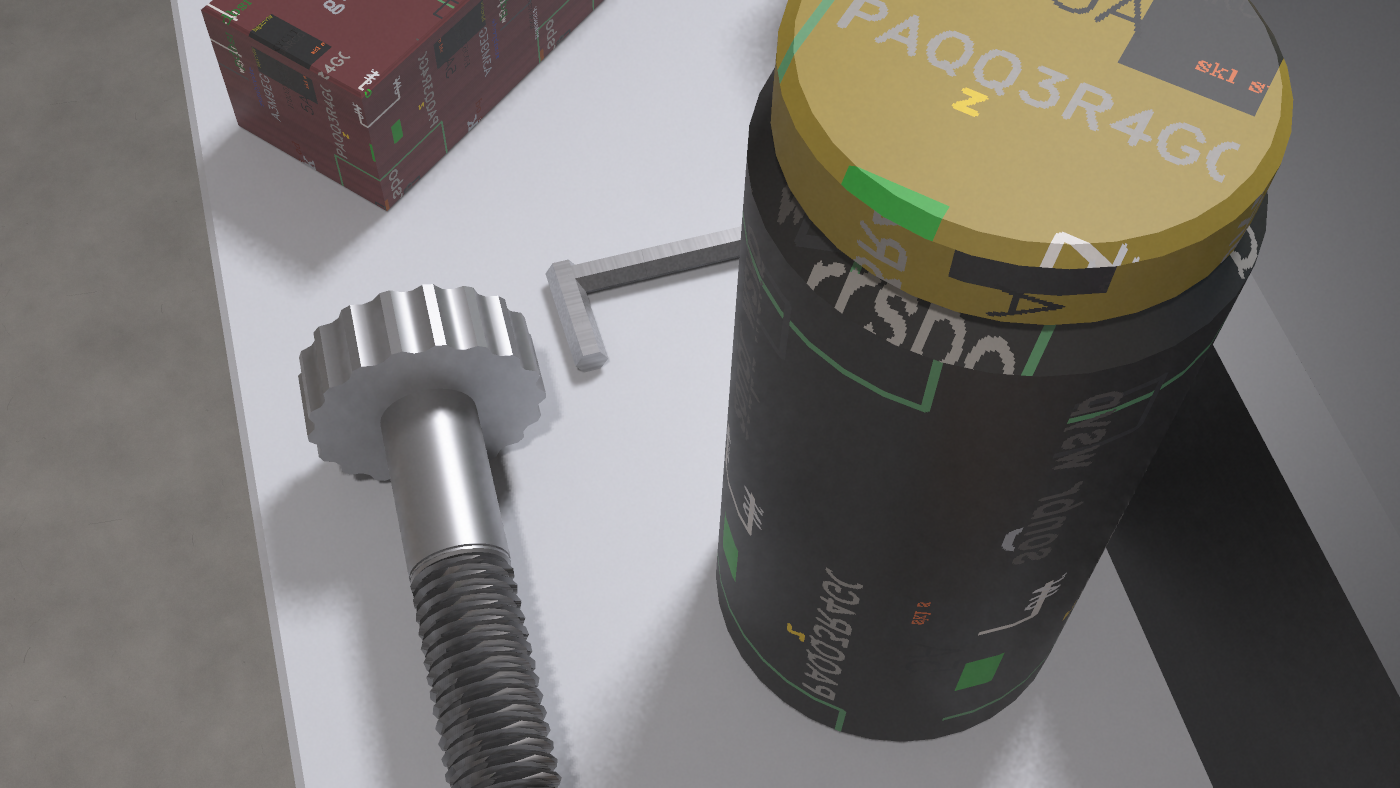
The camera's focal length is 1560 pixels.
The point at (580, 81) appears at a camera distance of 39.7 centimetres.
Of the hex key near (621, 272) and the bolt near (429, 429), the one with the larger depth is the hex key.
In this image, the depth of the jar near (971, 326) is roughly 19.1 centimetres.
The depth of the point at (991, 351) is 19.1 centimetres.
When the point at (1394, 412) and the point at (769, 403) are compared by camera distance, the farther is the point at (1394, 412).
The distance from the camera to the point at (778, 271) is 20.4 centimetres.
The point at (962, 607) is at a depth of 24.7 centimetres.
The point at (1321, 550) sits 24.4 centimetres from the camera.
